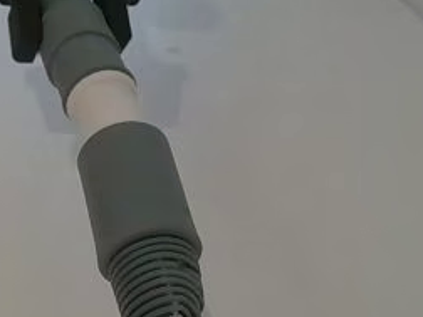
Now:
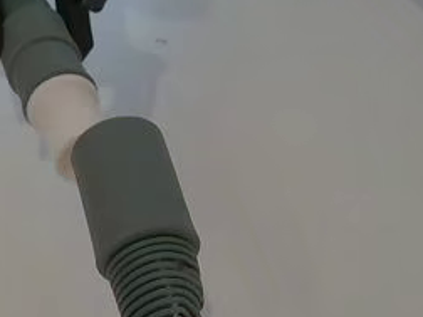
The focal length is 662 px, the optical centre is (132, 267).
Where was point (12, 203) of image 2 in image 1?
[35, 203]
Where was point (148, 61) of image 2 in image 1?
[165, 69]
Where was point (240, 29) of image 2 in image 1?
[255, 40]
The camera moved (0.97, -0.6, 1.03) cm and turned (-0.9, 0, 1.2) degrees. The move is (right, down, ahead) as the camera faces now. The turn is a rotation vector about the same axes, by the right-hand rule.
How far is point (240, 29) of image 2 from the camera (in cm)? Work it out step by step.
Same point in image 1: (255, 40)
Lens distortion: small
With the camera's turn undone = (255, 40) rotated by (0.9, 0, -1.2) degrees = (251, 26)
Parallax in x = 251 - 240 = 11 px
Pixels from centre = 251 - 132 = 119 px
Depth = (focal length * move right - pixels from centre * move ahead) / parallax = (662 * 0.97 - 119 * 1.03) / 11 = (642.14 - 122.57) / 11 = 519.57 / 11 = 47.2 cm
